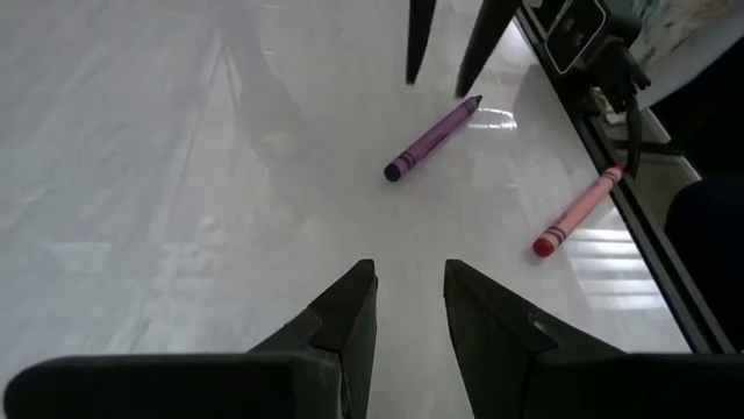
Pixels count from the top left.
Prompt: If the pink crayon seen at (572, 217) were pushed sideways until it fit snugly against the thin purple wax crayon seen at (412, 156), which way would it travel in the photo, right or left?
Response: left

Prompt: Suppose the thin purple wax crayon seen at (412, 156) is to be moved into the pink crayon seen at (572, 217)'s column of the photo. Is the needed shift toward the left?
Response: no

